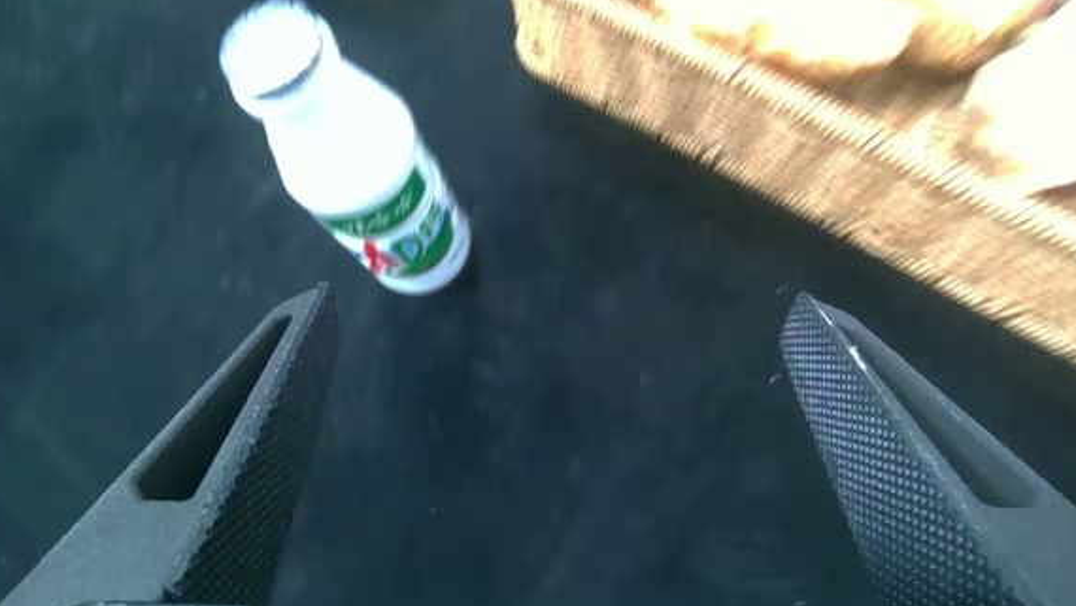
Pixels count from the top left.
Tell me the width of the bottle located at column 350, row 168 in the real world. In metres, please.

Approx. 0.053 m

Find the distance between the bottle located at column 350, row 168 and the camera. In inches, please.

Approx. 8.2 in

